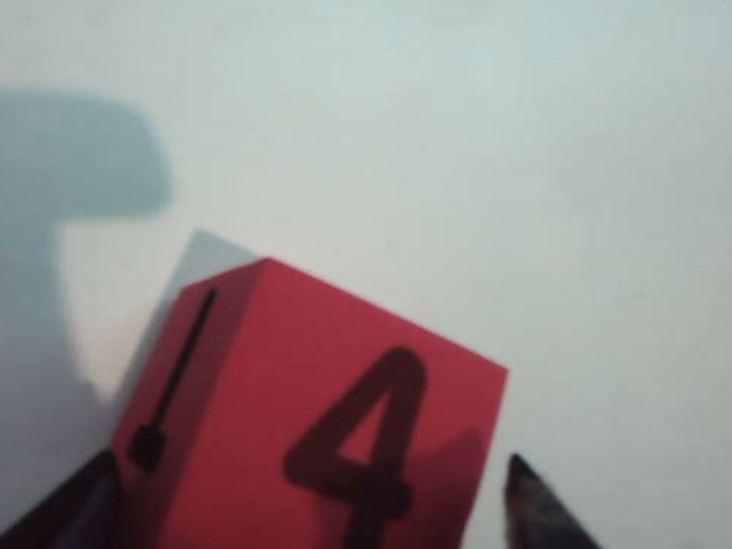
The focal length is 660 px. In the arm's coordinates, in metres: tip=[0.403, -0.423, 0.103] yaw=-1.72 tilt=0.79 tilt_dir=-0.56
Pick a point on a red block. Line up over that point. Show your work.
Red block: at (299, 423)
Going straight down, the gripper lands at: (310, 478)
Error right in the picture ≈ -0.003 m
Error up in the picture ≈ 0.008 m
Picture right, in the arm's axes = (cos(yaw), sin(yaw)) = (cos(-1.72), sin(-1.72)) = (-0.149, -0.989)
Picture up, in the arm's axes = (-sin(yaw), cos(yaw)) = (0.989, -0.149)
Move = error right × picture right + error up × picture up = -0.003 × (-0.149, -0.989) + 0.008 × (0.989, -0.149) = (0.008, 0.002) m
Goal = tip + move = (0.403, -0.423) + (0.008, 0.002) = (0.411, -0.421) m
Distance to move = √(0.008² + 0.002²) = 0.008 m
Lined up to begin with (within 0.02 m)? 0.008 < 0.02, so yes
